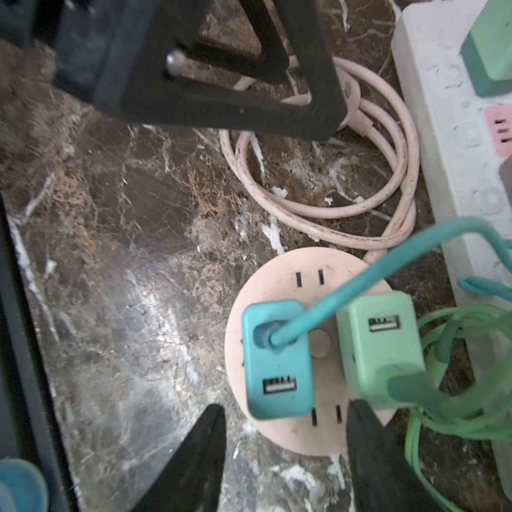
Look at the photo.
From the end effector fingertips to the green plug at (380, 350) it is 4 cm.
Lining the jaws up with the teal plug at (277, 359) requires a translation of 0 cm left and 1 cm up.
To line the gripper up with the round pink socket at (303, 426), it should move 1 cm right and 5 cm down.
